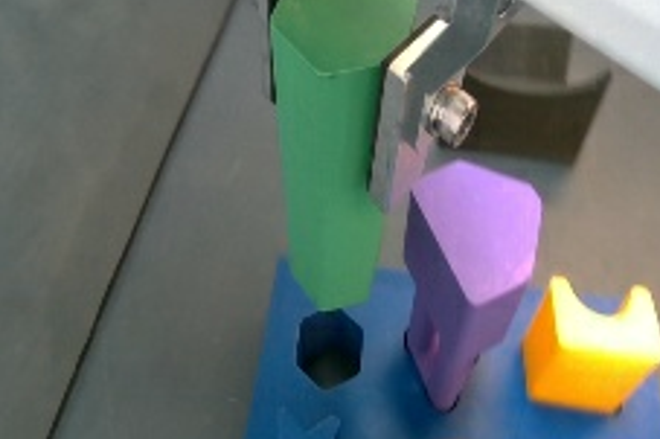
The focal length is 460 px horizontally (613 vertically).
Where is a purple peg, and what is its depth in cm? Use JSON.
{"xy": [472, 231], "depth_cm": 19.0}
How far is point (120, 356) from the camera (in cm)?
34.1
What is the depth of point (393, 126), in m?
0.123
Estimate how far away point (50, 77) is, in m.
0.367
